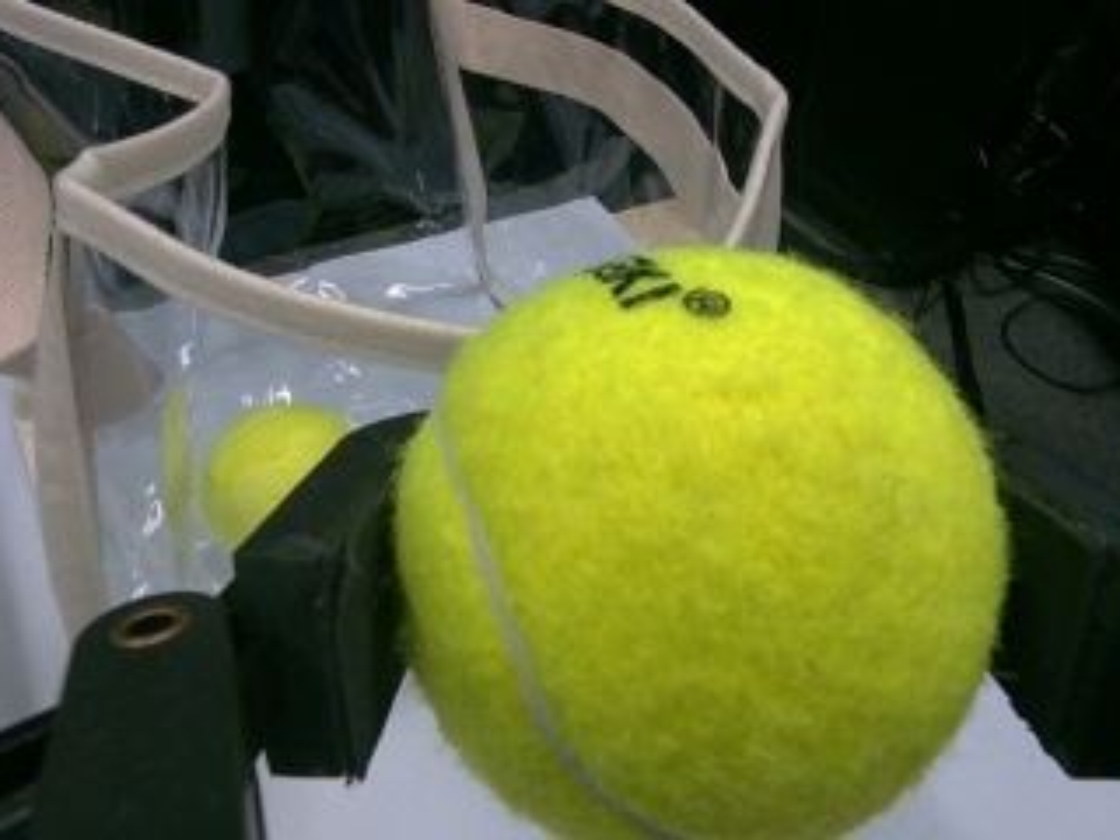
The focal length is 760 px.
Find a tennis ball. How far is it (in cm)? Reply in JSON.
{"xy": [698, 544], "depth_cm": 6.1}
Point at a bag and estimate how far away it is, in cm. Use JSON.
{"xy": [99, 211], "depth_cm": 13.3}
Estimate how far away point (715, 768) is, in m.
0.06
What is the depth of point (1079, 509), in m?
0.07
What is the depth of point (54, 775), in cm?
5.0
